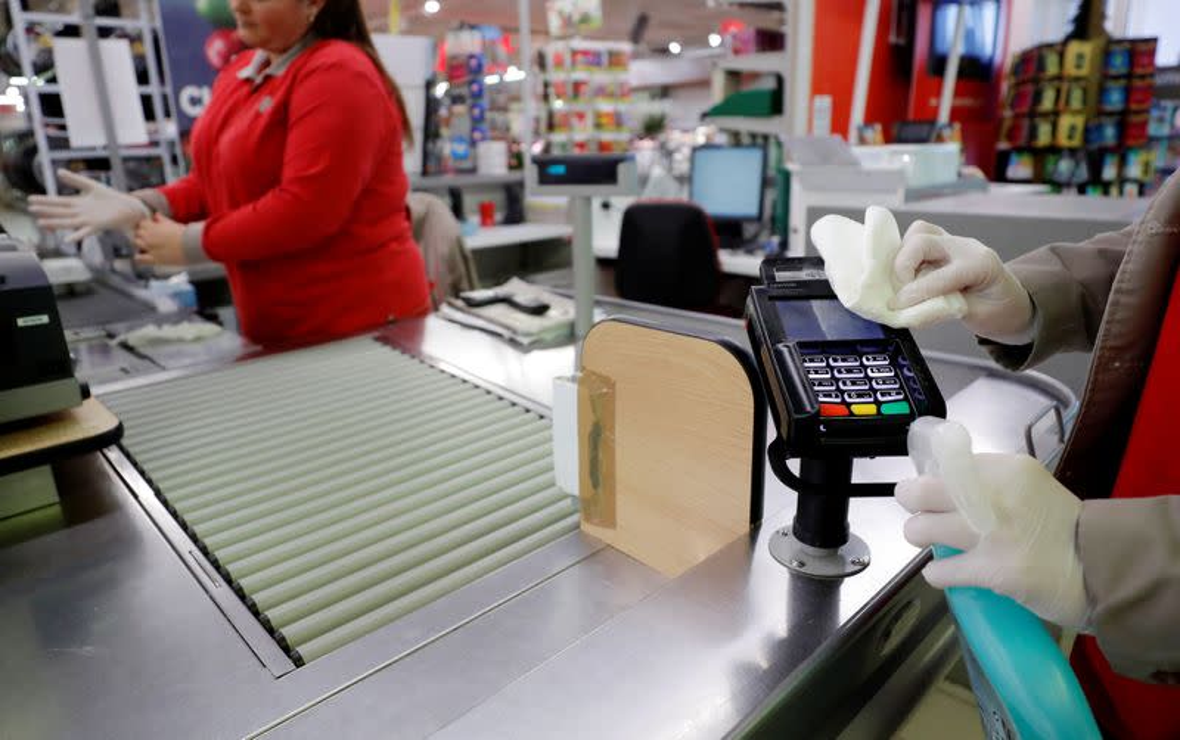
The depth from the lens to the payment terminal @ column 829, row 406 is 0.761 m.
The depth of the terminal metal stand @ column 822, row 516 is 0.884 m.
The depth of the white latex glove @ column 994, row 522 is 0.669 m.
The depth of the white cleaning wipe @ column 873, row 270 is 0.797 m.
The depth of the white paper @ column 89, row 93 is 2.987 m.
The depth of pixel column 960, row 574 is 0.678 m.
